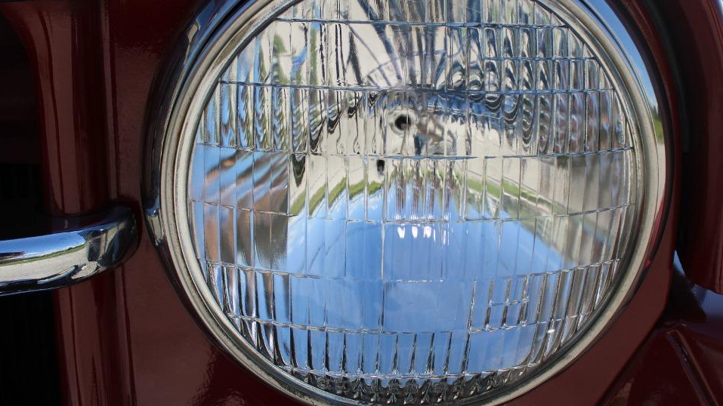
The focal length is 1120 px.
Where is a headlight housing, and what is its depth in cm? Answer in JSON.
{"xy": [410, 174], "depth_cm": 42.6}
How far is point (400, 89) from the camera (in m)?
0.423
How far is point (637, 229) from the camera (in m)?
0.434
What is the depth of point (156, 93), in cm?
42.6
